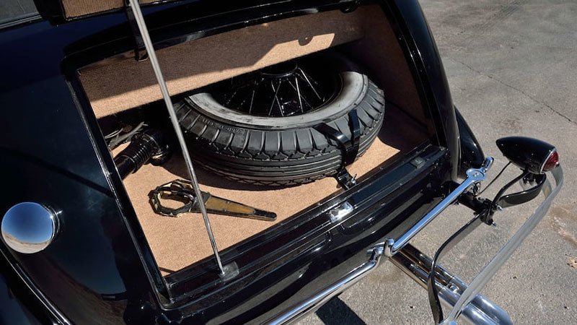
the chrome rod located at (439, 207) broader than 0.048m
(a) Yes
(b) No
(b) No
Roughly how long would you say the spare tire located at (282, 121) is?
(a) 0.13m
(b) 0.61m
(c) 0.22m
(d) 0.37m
(b) 0.61m
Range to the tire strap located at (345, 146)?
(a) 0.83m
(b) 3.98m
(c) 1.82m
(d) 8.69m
(c) 1.82m
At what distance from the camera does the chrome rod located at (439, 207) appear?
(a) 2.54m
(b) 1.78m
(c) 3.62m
(b) 1.78m
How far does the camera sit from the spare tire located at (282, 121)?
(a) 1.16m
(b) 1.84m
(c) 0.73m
(b) 1.84m
